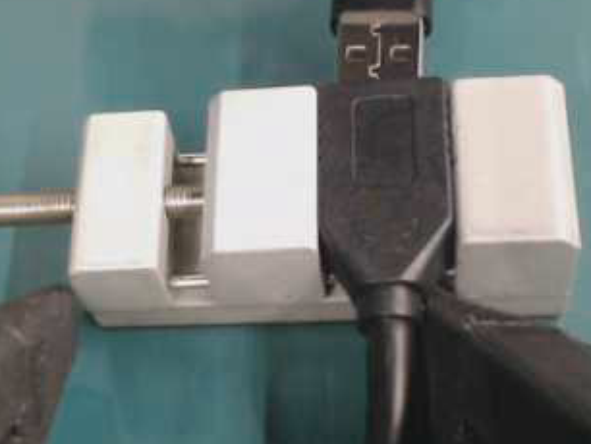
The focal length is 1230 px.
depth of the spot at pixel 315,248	15.7 centimeters
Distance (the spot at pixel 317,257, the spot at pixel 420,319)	1.5 centimeters
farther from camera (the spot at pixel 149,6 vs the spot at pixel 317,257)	the spot at pixel 149,6
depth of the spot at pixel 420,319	15.4 centimeters
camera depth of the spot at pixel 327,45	18.6 centimeters
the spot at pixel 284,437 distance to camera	15.7 centimeters
